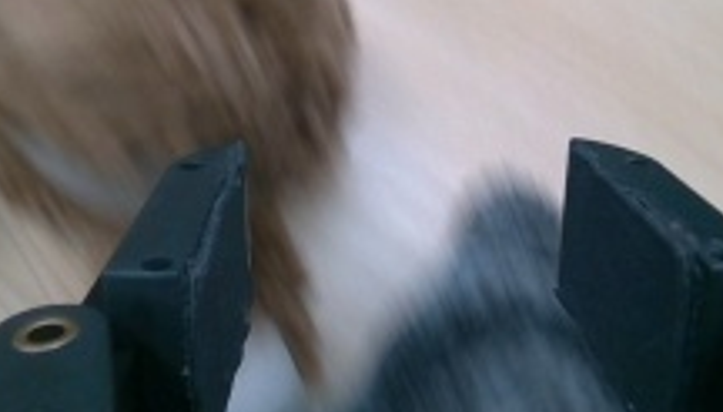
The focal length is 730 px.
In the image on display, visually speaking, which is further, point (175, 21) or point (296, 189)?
point (296, 189)

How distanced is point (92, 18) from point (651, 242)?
0.513 feet

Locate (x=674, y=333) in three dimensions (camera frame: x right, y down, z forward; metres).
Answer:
(0.032, 0.013, 0.077)

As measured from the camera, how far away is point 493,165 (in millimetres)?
287

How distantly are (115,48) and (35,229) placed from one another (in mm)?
100

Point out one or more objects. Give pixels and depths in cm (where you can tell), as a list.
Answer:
- grey cloth [473,410]
- bear [105,28]: 18.6 cm

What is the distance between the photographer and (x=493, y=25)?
330 millimetres

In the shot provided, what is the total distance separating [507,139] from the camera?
294 mm

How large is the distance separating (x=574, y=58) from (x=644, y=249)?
0.845 feet

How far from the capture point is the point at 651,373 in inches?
3.22

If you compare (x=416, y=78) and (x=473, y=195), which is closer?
(x=473, y=195)

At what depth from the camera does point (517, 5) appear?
339mm

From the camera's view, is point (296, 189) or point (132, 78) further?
point (296, 189)

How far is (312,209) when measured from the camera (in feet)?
0.89

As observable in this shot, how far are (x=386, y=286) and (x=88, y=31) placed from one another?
5.06 inches

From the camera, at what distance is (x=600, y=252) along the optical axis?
0.306 ft

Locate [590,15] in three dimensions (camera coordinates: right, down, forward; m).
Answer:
(0.108, -0.090, 0.338)

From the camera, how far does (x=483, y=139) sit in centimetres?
29.3
